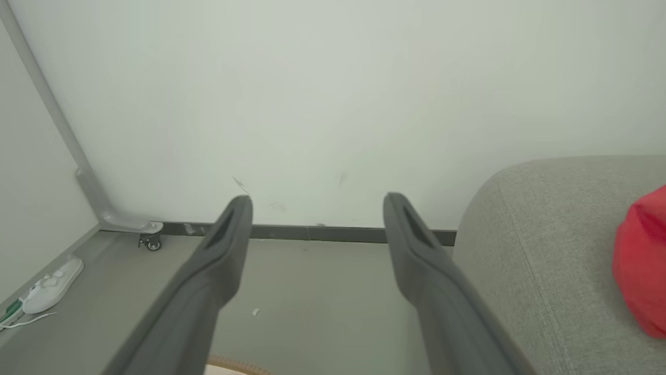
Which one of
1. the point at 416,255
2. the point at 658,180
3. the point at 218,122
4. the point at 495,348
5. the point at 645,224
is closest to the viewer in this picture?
the point at 495,348

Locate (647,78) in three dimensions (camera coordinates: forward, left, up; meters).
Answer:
(0.551, -0.488, 0.169)

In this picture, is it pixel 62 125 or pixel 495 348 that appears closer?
pixel 495 348

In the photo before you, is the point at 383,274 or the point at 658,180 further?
the point at 383,274

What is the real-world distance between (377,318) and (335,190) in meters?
0.29

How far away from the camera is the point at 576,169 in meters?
0.40

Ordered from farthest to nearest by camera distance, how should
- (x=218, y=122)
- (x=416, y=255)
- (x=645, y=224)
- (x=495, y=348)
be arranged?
(x=218, y=122)
(x=645, y=224)
(x=416, y=255)
(x=495, y=348)

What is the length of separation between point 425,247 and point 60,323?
943 millimetres

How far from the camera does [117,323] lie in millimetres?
690

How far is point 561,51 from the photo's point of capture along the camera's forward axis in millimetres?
551

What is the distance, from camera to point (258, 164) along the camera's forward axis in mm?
767

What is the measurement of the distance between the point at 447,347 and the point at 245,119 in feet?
2.29

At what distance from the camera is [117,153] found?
0.82 m

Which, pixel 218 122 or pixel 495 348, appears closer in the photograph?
pixel 495 348

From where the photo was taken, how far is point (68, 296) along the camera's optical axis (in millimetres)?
769

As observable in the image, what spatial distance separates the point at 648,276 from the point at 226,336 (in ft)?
2.08

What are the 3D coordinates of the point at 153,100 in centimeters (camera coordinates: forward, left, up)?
(71.8, 40.3, 19.6)

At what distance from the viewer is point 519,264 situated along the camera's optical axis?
12.94 inches

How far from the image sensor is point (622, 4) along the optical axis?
50.0 centimetres

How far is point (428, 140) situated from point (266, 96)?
333 millimetres

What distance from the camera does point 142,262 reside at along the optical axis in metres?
0.85

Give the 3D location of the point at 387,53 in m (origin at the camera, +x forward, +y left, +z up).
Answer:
(0.594, -0.093, 0.232)

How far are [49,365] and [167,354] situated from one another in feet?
2.78
